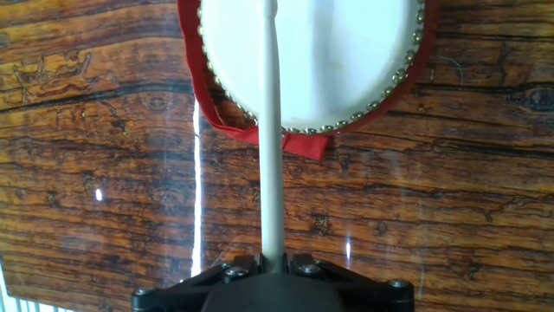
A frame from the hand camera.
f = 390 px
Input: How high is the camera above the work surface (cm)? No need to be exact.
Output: 39
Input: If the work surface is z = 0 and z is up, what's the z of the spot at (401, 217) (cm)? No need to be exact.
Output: 0
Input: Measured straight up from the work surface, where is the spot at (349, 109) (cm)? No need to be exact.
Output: 11
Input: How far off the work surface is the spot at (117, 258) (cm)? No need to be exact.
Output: 0
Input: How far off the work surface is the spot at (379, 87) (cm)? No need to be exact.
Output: 11
